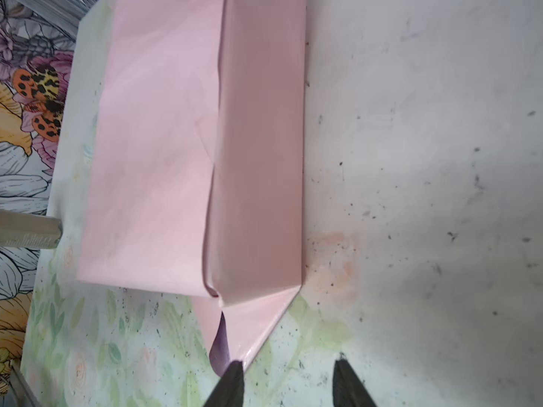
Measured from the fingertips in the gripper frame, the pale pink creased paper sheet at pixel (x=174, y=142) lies 56 millimetres to the left, 68 millimetres up and 72 millimetres forward.
